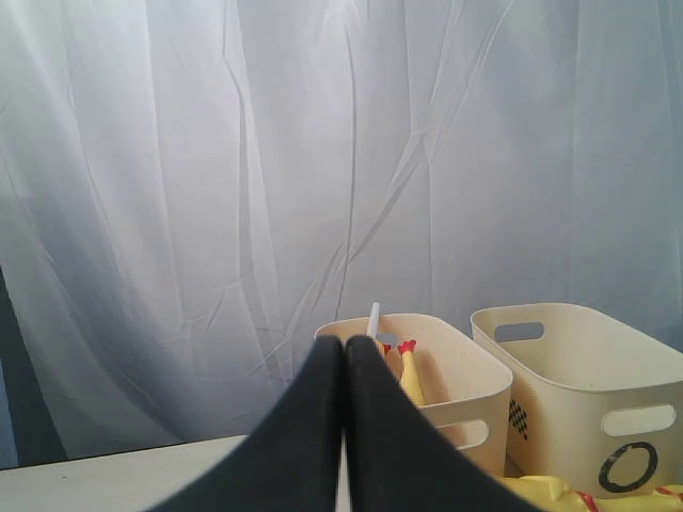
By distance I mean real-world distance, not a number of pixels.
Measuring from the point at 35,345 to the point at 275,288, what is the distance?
39.8 cm

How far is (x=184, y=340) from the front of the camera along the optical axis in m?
0.83

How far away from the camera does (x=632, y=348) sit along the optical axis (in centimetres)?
63.4

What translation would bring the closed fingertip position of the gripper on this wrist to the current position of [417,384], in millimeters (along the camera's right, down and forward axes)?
(91, 151, 511)

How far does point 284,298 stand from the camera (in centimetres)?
83.5

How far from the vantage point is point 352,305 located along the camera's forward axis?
85.4cm

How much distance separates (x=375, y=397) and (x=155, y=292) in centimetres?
78.0

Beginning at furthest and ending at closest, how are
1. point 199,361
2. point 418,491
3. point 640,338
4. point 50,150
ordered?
point 199,361 > point 50,150 > point 640,338 > point 418,491

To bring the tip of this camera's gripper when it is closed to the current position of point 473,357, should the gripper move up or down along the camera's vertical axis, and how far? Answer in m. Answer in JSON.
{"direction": "down", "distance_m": 0.116}

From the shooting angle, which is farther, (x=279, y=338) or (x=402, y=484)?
(x=279, y=338)

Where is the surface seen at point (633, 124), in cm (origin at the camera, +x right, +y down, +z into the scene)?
(47.2, -17.3, 85.6)

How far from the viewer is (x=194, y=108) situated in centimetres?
75.2

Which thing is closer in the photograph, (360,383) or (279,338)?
(360,383)

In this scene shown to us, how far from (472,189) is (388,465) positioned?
0.81m

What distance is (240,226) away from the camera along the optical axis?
799 millimetres

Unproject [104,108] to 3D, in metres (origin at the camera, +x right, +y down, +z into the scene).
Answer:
(-0.329, -0.172, 0.739)

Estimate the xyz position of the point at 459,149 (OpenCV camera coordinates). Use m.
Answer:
(0.186, -0.128, 0.823)

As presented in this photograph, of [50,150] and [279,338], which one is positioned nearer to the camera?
[50,150]

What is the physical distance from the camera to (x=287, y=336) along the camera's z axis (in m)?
0.85

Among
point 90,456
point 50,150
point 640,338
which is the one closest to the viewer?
point 640,338

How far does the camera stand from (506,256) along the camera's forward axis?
2.880 feet

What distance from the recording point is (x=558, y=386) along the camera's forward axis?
0.52 metres

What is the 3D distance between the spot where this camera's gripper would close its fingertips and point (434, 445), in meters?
0.05

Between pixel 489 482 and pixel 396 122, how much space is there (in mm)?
761

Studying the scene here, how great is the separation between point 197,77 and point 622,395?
643 mm

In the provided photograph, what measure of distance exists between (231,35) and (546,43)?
47.0 cm

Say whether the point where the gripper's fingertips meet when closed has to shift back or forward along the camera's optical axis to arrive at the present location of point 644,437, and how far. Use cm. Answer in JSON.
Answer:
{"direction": "forward", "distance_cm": 39.9}
